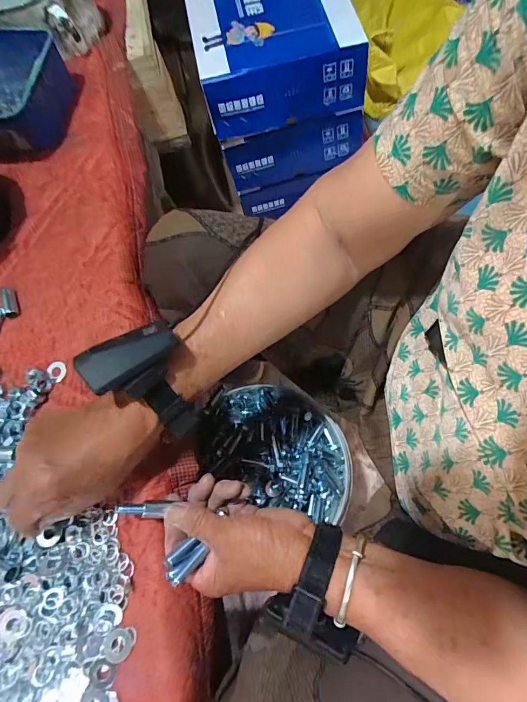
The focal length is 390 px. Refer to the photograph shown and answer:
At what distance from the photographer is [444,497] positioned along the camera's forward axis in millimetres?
308

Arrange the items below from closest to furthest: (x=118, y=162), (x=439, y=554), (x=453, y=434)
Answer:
(x=453, y=434) < (x=439, y=554) < (x=118, y=162)

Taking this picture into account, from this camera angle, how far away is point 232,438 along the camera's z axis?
0.568m

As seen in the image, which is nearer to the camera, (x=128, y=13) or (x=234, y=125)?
(x=128, y=13)

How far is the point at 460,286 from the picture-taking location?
265 millimetres

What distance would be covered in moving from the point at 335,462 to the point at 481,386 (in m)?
0.341

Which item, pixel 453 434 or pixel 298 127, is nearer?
pixel 453 434

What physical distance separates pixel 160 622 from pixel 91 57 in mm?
667

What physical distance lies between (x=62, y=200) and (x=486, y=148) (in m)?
0.464

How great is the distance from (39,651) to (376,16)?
5.014ft

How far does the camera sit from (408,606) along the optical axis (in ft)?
0.881

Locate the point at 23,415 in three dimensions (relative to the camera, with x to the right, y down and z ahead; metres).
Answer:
(-0.224, 0.060, 0.389)

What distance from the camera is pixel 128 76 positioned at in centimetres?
58.0

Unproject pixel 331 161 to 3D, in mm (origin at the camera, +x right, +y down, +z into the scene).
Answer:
(153, -417, 842)

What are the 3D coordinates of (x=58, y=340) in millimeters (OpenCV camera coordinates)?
(-211, -11, 424)

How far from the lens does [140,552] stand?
0.342 meters

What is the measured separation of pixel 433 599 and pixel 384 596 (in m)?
0.034

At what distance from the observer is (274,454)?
0.551 meters

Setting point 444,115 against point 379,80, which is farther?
point 379,80

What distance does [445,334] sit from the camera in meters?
0.301

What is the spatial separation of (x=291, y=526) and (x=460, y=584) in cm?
13.1

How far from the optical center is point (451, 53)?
8.36 inches

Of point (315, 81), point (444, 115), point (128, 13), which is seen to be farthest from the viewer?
point (315, 81)
